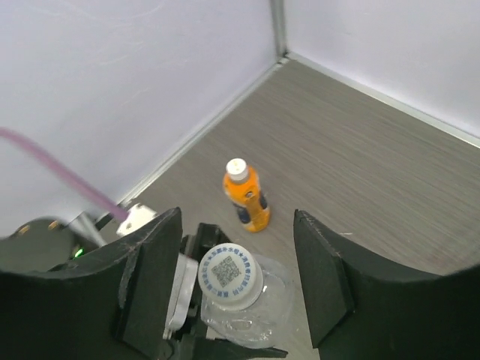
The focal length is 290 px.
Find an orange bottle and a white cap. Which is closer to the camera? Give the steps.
Orange bottle: at (241, 179), depth: about 45.3 cm
White cap: at (230, 277), depth: about 13.7 cm
Comparison: 13.7 < 45.3
Closer to the camera: white cap
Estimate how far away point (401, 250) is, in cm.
54.6
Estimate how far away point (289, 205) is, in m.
0.634
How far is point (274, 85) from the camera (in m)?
0.812
